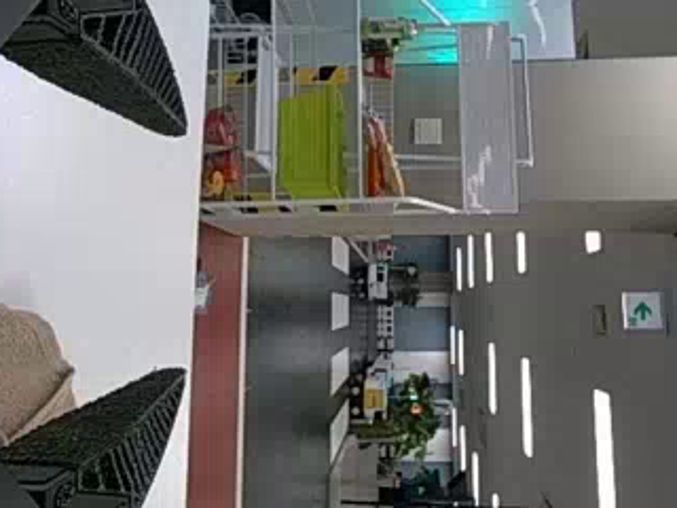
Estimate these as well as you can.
Comparing pixel x=307, y=316 with pixel x=663, y=130, the object at greater depth is pixel x=307, y=316.
Pixel x=540, y=479 has a depth from the camera of 541 centimetres.
The estimated depth of pixel x=517, y=39 from the camera is 192 centimetres.
distance from pixel x=312, y=392 to pixel x=517, y=39 is roughly 418 centimetres
The z-distance from the camera to pixel x=168, y=485 is 48 centimetres.
